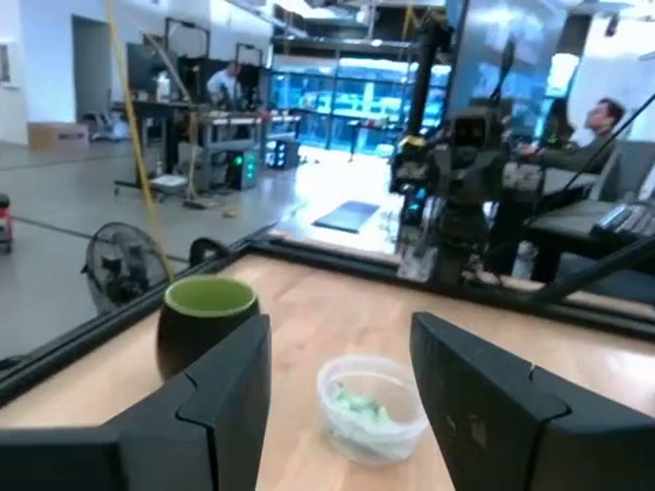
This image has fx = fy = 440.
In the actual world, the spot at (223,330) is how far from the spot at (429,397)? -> about 31.0 centimetres
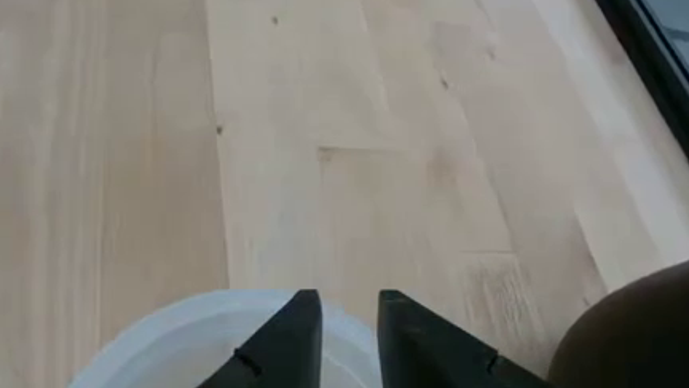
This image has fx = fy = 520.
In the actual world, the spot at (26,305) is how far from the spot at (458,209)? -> about 19.1 centimetres
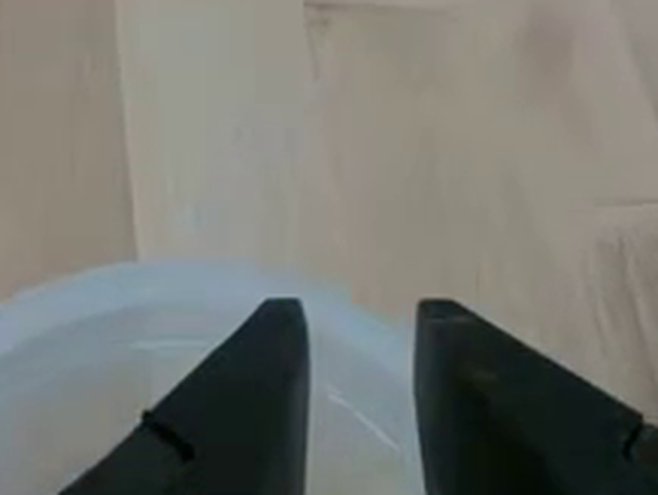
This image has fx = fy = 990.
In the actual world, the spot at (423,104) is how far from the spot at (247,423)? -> about 17.2 centimetres
